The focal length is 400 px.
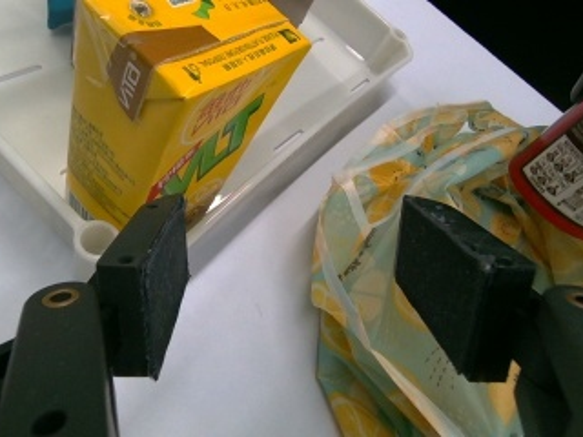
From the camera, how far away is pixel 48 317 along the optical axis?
0.200 feet

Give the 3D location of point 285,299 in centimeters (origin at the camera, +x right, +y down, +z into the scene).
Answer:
(-0.4, 4.3, 21.0)

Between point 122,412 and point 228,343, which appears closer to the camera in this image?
point 122,412

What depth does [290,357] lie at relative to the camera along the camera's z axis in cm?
19.5

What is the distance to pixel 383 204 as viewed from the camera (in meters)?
0.22

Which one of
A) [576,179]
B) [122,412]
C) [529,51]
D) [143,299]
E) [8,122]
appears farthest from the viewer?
[529,51]

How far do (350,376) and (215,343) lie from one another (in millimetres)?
69

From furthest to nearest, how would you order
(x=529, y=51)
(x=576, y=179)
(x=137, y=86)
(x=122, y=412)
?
(x=529, y=51)
(x=576, y=179)
(x=122, y=412)
(x=137, y=86)

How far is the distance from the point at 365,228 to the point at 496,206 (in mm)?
194

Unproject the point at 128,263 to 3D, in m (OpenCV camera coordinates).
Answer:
(-0.031, 0.008, 0.072)

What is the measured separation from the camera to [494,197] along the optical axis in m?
0.34

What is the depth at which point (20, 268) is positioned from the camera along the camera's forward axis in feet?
0.51

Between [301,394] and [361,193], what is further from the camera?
[361,193]

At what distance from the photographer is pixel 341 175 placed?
22.1 centimetres

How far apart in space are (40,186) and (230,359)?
109mm

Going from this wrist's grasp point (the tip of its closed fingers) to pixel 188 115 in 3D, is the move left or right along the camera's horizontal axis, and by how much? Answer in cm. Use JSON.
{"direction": "left", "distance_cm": 2.7}

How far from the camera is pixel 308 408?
0.611 feet

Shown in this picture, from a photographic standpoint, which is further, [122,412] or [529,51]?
[529,51]

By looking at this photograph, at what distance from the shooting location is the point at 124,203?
135mm

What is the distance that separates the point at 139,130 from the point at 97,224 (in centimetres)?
5.0

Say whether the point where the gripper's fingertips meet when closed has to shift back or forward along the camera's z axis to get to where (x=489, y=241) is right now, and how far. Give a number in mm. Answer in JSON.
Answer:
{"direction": "back", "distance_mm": 35}

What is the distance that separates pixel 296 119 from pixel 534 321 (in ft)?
0.77

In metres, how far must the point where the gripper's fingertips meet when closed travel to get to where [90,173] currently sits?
0.08

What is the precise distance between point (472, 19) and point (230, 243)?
0.62m

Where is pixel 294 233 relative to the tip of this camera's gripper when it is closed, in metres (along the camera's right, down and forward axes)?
(0.002, 0.003, 0.121)

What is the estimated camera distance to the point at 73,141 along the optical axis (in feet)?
0.43

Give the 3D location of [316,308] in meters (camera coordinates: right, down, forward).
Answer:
(0.013, 0.049, 0.215)
